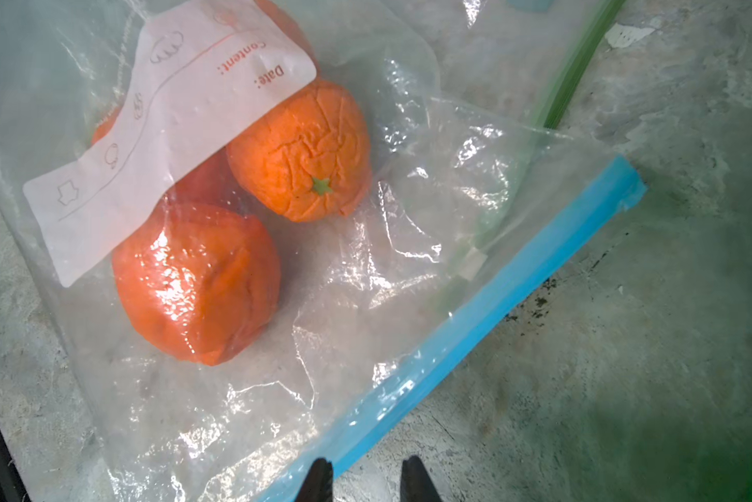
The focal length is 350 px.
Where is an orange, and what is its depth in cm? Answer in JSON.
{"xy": [298, 157], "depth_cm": 15.0}
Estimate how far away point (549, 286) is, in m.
0.16
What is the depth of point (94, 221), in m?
0.16
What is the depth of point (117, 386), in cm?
21.5
